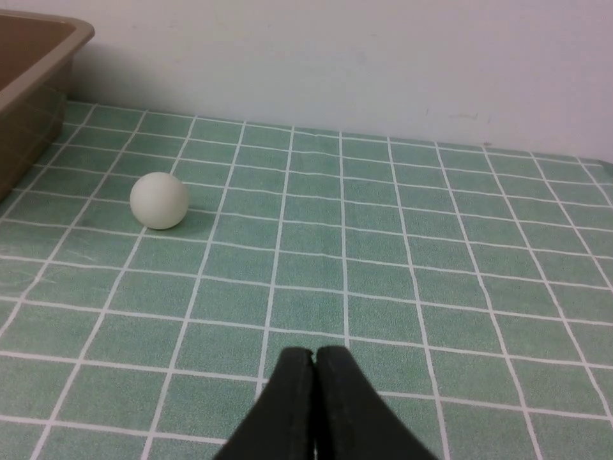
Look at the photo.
which nearer the spot at (74, 315) or the spot at (266, 138) - The spot at (74, 315)
which nearer the spot at (305, 239) or the spot at (444, 429) - The spot at (444, 429)
which nearer the spot at (156, 269) or the spot at (543, 63) - The spot at (156, 269)
the spot at (87, 85) depth (from camera) - 580 millimeters
